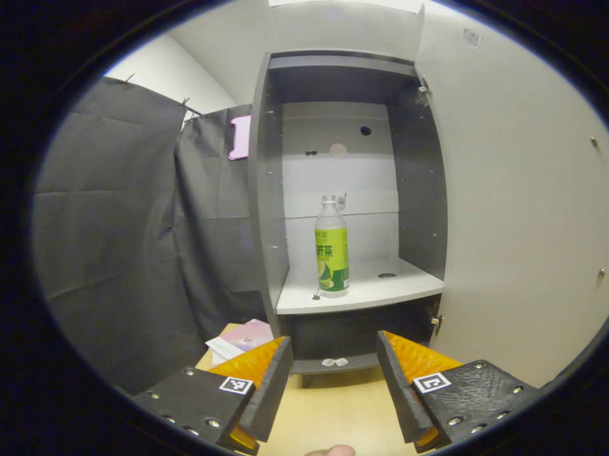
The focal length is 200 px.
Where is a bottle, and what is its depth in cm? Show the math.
Pixel: (330, 225)
Endpoints: (316, 246), (347, 245)
Size in pixels = sqrt((347 - 316)**2 + (246 - 245)**2) = 31 px
True size ~ 6.0 cm
Distance = focal length * true size / size in pixels = 200 * 6.0 / 31 = 38.7 cm
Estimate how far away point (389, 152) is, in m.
0.63
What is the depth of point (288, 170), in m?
0.61
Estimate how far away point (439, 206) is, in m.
0.41
